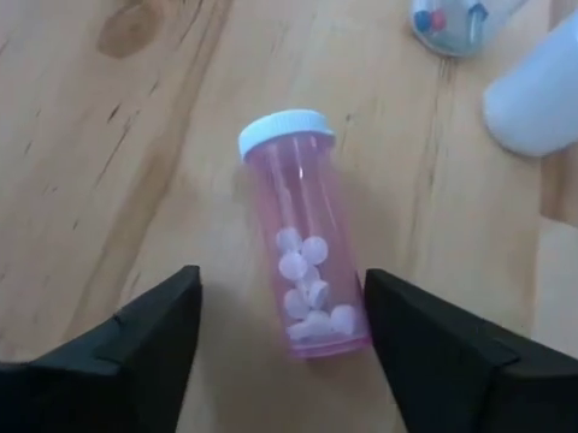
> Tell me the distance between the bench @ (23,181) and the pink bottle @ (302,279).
Best guess: 8.7 cm.
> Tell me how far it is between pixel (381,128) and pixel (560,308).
About 8.4 cm, straight-line.
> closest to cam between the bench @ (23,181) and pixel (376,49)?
The bench @ (23,181) is closer to the camera.
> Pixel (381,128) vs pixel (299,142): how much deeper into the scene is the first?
Estimated 4.0 cm.
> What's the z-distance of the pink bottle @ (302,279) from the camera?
Somewhere near 10.3 cm.
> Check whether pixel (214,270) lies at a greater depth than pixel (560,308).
No.
